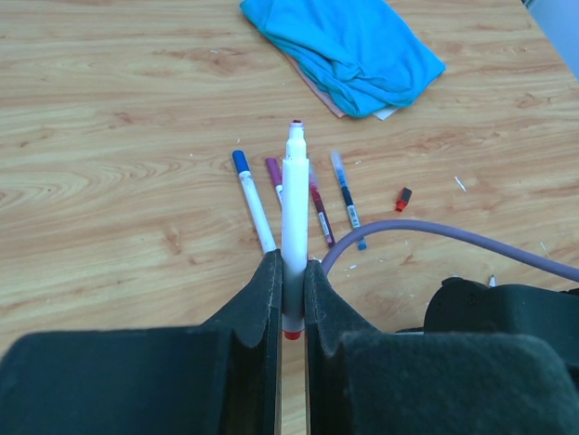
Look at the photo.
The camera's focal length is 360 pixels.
* **closer: the surface at [157, 252] or the surface at [46, 55]:** the surface at [157, 252]
* **the surface at [162, 164] compared to the surface at [132, 286], nearer:** the surface at [132, 286]
* **measured depth of the surface at [357, 269]:** 0.434 meters
